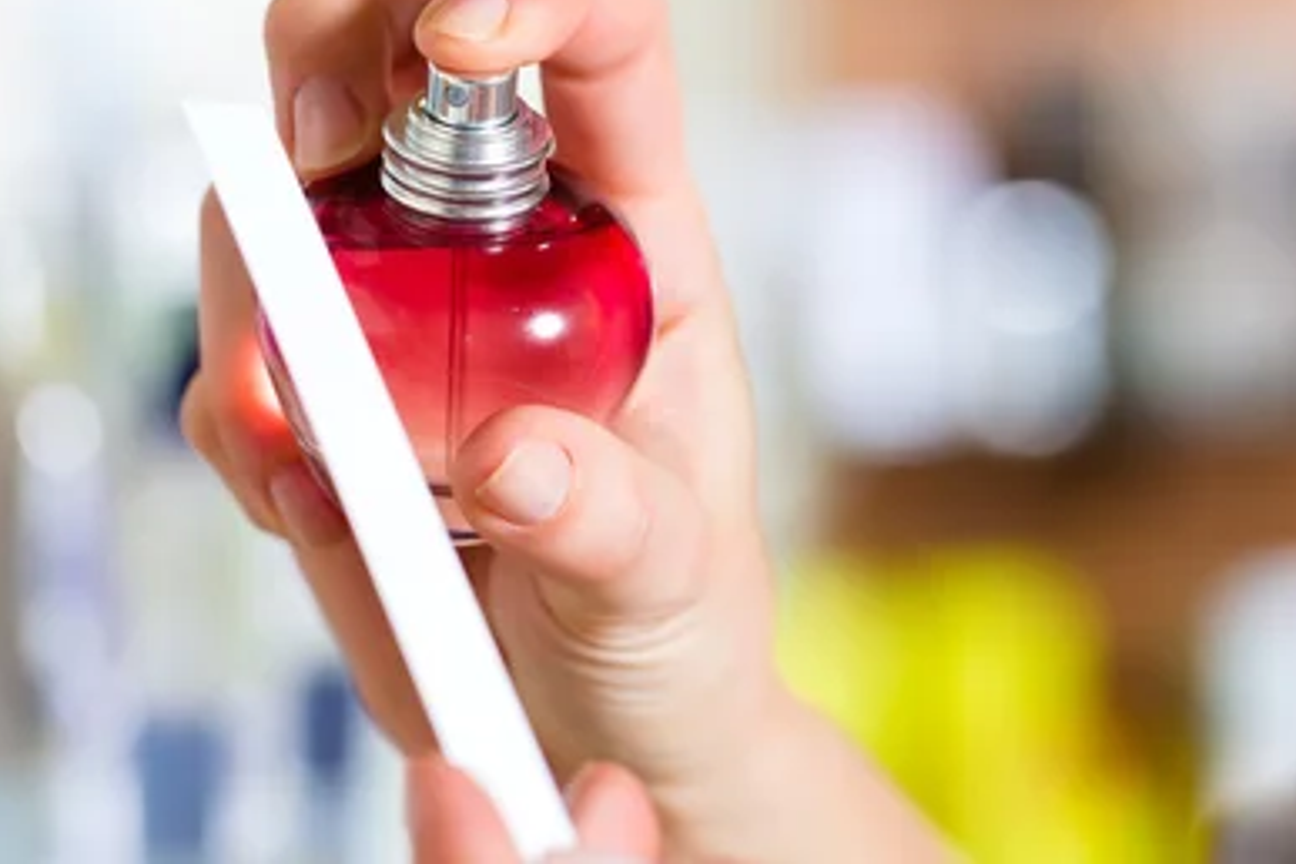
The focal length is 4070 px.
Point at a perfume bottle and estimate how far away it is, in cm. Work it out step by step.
Location: (480, 276)
Endpoints: (433, 68), (473, 537)
Span in pixels = √((473 - 433)² + (537 - 68)²) = 471 px
True span ≈ 8.5 cm
Distance = focal length · true span / span in pixels = 4070 · 8.5 / 471 = 73.5 cm
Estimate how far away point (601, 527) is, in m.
0.75
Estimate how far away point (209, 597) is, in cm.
110.6
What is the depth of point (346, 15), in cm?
78.1
